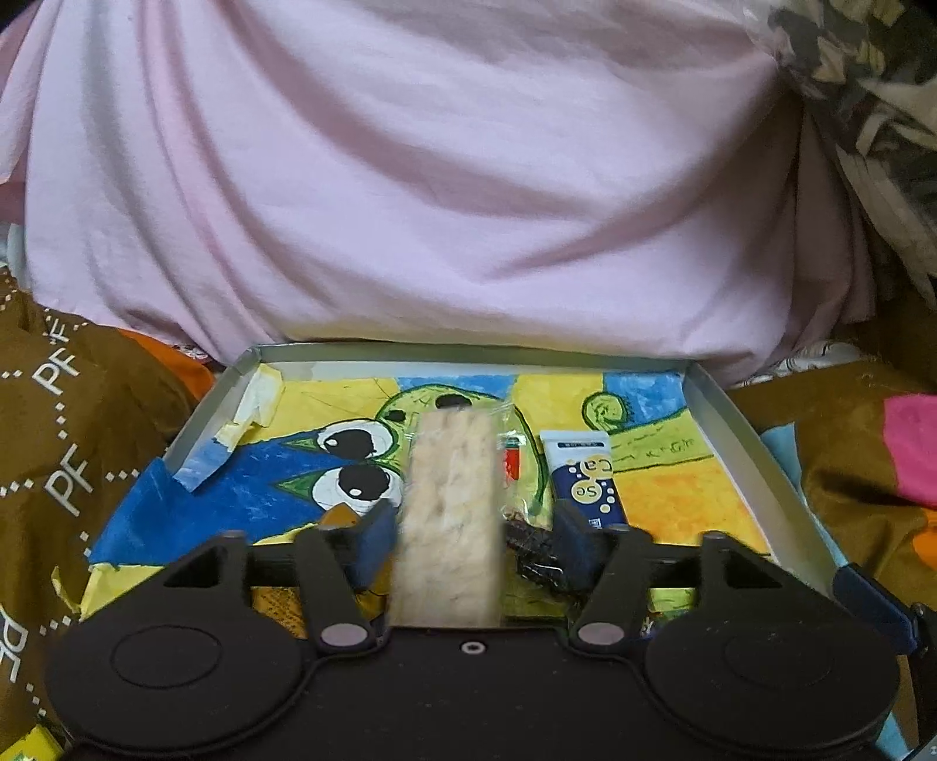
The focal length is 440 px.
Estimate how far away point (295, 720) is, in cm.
4.2
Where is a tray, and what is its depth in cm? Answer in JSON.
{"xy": [756, 451], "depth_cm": 22.9}
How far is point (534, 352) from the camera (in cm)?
31.3
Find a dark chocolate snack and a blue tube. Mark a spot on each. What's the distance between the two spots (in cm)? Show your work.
Dark chocolate snack: at (530, 551), depth ≈ 17.4 cm
Blue tube: at (586, 475), depth ≈ 23.2 cm
Gap in the image plane ≈ 4.4 cm
Depth gap = 23.2 − 17.4 = 5.8 cm
Total distance = √(gap in the image plane² + depth gap²) = √(4.4² + 5.8²) = 7.3 cm
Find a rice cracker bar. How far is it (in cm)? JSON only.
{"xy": [448, 516], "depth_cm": 12.8}
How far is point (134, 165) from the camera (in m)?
0.221
